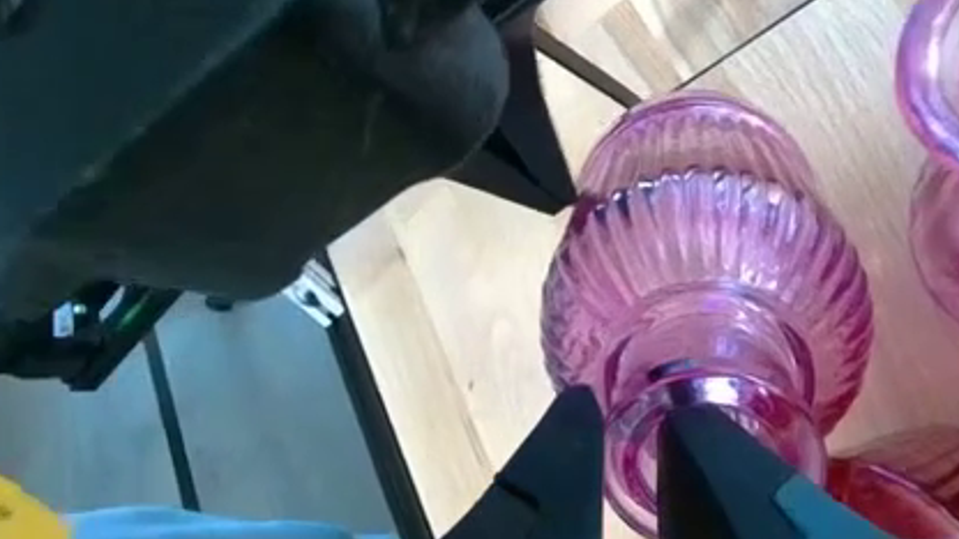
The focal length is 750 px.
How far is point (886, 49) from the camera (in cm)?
23.7
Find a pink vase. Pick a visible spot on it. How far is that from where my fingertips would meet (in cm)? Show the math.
Where the fingertips would meet: at (623, 419), depth ≈ 10.9 cm
Pink vase: at (704, 291), depth ≈ 11.9 cm
Ahead = object depth - fingertip depth = 11.9 - 10.9 = 1.0 cm
Right of the fingertips ≈ 1.4 cm
Down from the fingertips ≈ -1.9 cm
Total distance = sqrt(ahead^2 + right^2 + down^2) = sqrt(1.0^2 + 1.4^2 + (-1.9)^2) = 2.6 cm
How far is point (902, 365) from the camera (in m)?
0.228
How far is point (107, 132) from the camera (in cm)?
6.6
